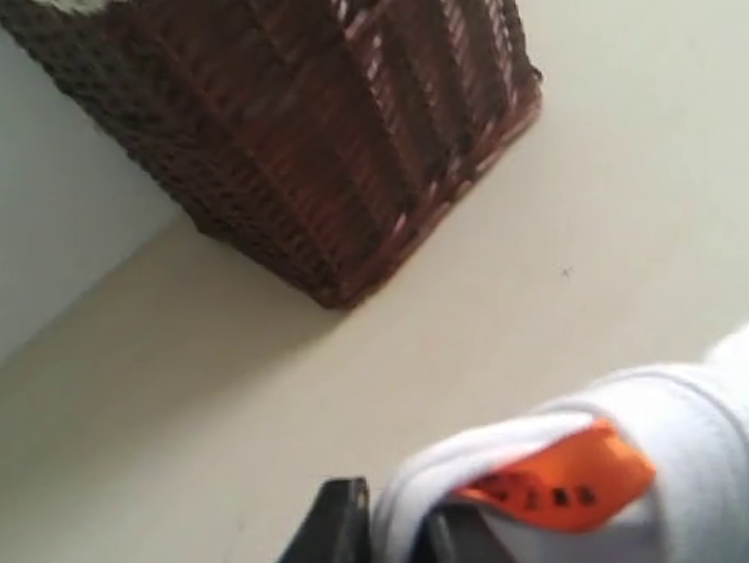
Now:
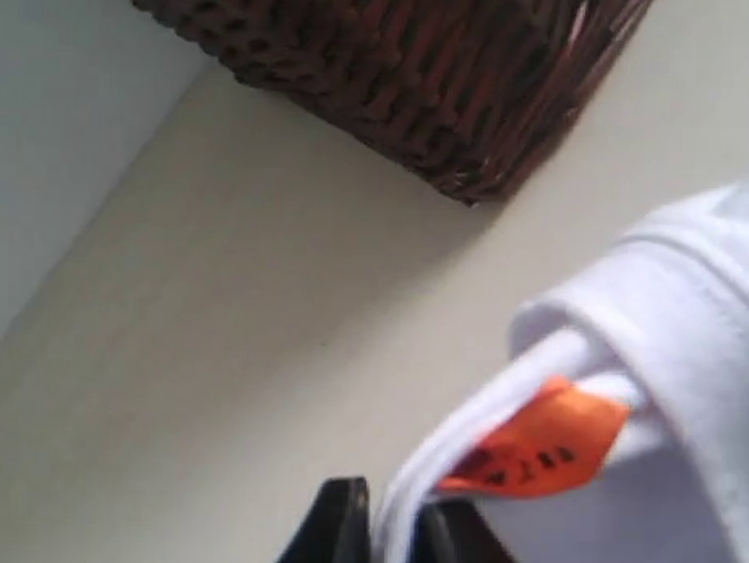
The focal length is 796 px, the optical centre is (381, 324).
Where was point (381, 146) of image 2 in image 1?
[285, 272]
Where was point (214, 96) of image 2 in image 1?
[175, 236]
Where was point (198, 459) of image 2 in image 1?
[138, 453]
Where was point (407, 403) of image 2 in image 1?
[283, 416]
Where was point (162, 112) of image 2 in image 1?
[136, 241]
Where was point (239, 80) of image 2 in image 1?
[198, 229]
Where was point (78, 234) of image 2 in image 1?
[59, 313]
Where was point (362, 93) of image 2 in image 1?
[282, 235]
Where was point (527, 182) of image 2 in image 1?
[365, 301]
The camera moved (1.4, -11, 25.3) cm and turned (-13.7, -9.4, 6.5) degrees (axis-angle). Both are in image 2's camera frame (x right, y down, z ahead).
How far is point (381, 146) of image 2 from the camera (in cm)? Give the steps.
Match in image 1: (285, 272)
Lens distortion: small
With the camera's turn undone = (285, 272) rotated by (13.7, 9.4, -6.5) degrees = (398, 79)
Parallax in y = 79 − 146 = -67 px
Pixels from centre = 79 − 324 = -245 px
Depth = (focal length × move down − pixels from centre × move ahead) ÷ parallax = (796 × (-11) − (-245) × 25.3) ÷ (-67) = (-8756 − (-6198.5)) ÷ (-67) = -2557.5 ÷ (-67) = 38.2 cm
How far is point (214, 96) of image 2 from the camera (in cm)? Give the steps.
Match in image 1: (175, 236)
Lens distortion: small
With the camera's turn undone = (175, 236) rotated by (13.7, 9.4, -6.5) degrees = (283, 58)
Parallax in x = 283 − 214 = 69 px
Pixels from centre = 283 − 381 = -98 px
Depth = (focal length × move right − pixels from centre × move ahead) ÷ parallax = (796 × 1.4 − (-98) × 25.3) ÷ 69 = (1114.4 − (-2479.4)) ÷ 69 = 3593.8 ÷ 69 = 52.1 cm
